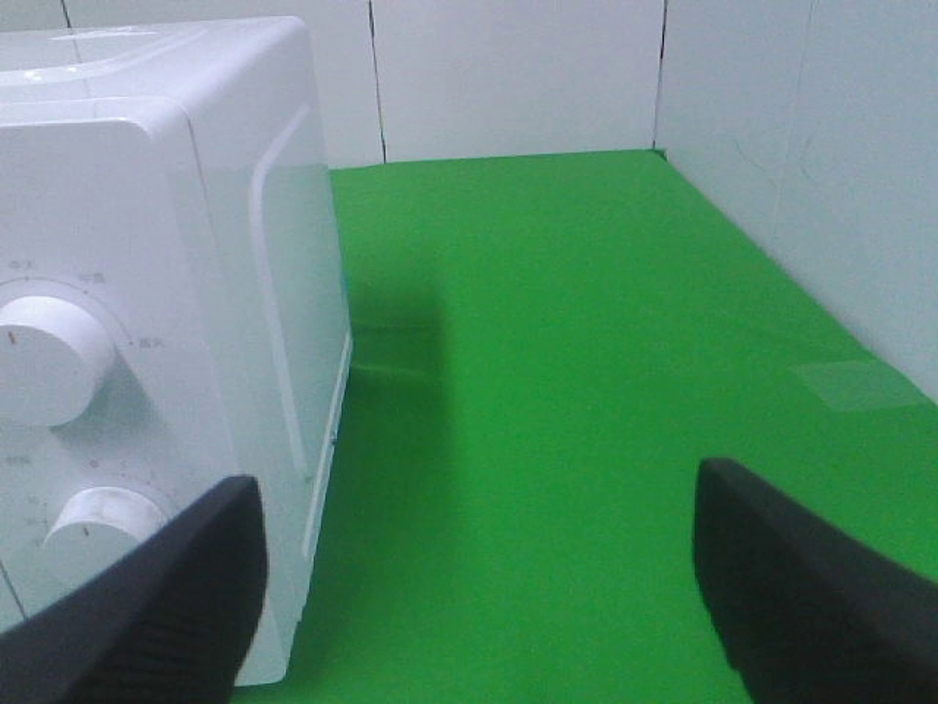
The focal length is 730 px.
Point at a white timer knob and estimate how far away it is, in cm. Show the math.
Position in the image: (56, 351)
Endpoints: (57, 299), (57, 424)
Size in pixels = 424 - 299 = 125 px
Real size ~ 3.8 cm
Depth = focal length * real size / size in pixels = 730 * 3.8 / 125 = 22.2 cm
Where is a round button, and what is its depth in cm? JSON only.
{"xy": [103, 521], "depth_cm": 24.5}
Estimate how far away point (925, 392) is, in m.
0.479
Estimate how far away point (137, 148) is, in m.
0.202
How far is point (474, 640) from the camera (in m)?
0.338
